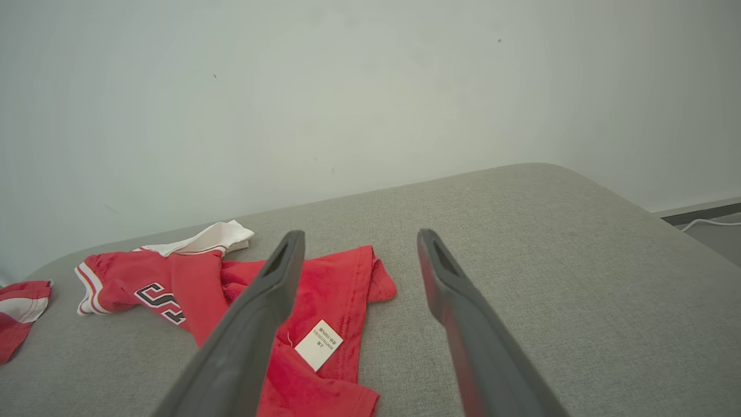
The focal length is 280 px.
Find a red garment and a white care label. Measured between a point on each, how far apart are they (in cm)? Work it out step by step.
Red garment: at (189, 285), depth ≈ 27.4 cm
White care label: at (317, 346), depth ≈ 23.1 cm
Difference in the image plane ≈ 13.9 cm
Depth difference = 27.4 - 23.1 = 4.3 cm
Straight-line distance = √(difference in the image plane² + depth difference²) = √(13.9² + 4.3²) = 14.5 cm
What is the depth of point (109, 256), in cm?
35.2
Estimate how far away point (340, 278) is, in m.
0.27
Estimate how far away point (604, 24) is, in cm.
52.6
